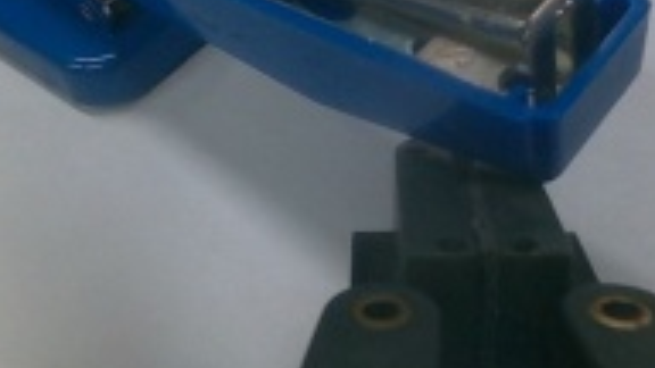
- which is nearer, the surface at (243, 301) or the surface at (308, 80)
- The surface at (308, 80) is closest.
- what depth is the surface at (458, 274) at
- Estimated at 7.6cm.
- Work out how far the surface at (475, 175) is from the camera's viewpoint.
- I'd estimate 9.0cm.
- What's the depth of the surface at (561, 93) in this frame?
- I'd say 7.5cm.
- What's the distance between the surface at (475, 175) and the surface at (59, 110)?
- It comes to 9.1cm.
